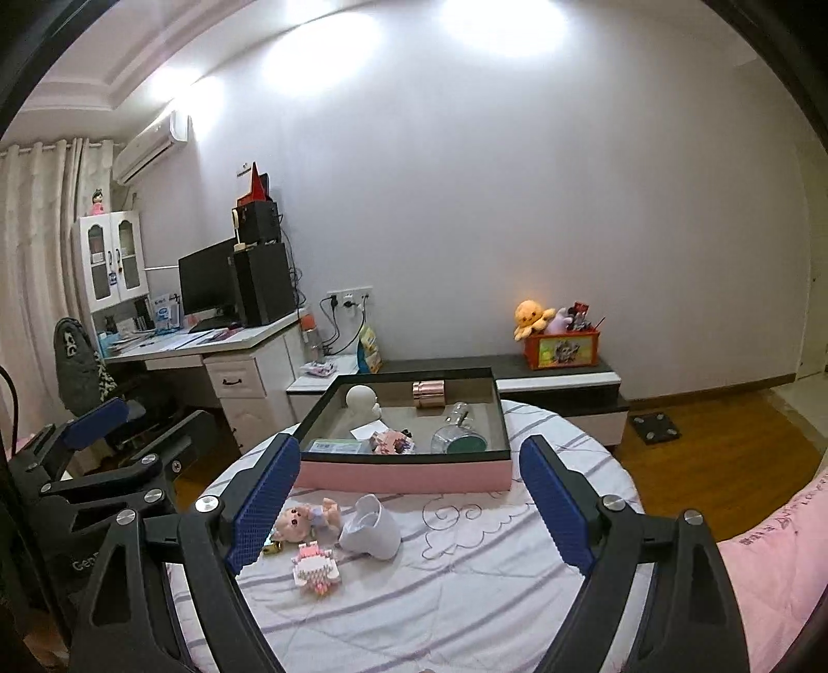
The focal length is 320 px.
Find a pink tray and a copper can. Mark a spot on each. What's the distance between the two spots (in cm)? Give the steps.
Pink tray: pixel (404, 476), depth ≈ 33.5 cm
Copper can: pixel (428, 393), depth ≈ 50.1 cm
Offset in the image plane ≈ 8.1 cm
Depth offset = 50.1 - 33.5 = 16.6 cm
Straight-line distance = √(offset in the image plane² + depth offset²) = √(8.1² + 16.6²) = 18.5 cm
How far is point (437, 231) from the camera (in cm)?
135.3
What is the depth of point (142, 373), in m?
1.367
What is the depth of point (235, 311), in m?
1.566
